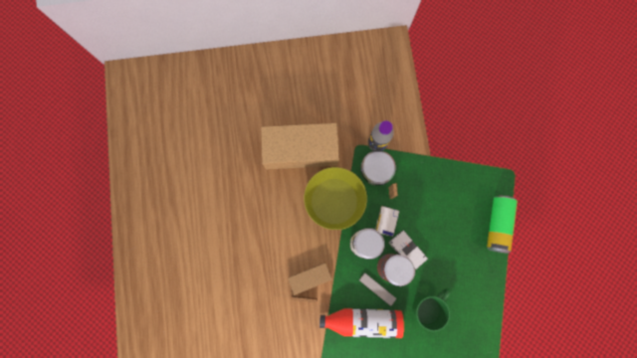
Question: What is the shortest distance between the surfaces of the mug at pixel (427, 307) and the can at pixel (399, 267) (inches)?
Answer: 2.4 inches

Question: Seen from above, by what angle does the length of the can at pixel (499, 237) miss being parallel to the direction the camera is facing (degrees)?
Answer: 11 degrees

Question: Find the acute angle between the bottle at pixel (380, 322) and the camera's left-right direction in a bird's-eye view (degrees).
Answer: 2 degrees

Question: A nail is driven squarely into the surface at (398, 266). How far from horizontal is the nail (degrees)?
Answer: 90 degrees

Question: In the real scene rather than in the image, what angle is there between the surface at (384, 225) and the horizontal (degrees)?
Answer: 1 degree

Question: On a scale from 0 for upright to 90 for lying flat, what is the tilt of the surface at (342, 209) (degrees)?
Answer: 90 degrees

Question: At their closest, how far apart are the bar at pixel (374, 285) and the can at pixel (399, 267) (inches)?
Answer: 0.7 inches

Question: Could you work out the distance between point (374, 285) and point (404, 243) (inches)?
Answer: 5.0 inches

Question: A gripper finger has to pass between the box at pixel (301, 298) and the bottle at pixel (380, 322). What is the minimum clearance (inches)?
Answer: 1.0 inches

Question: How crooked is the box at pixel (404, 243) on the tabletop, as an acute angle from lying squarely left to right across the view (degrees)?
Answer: 50 degrees

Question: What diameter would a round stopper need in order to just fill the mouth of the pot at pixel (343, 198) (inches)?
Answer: 5.8 inches

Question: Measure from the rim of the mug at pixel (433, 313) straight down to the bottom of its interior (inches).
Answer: 2.3 inches

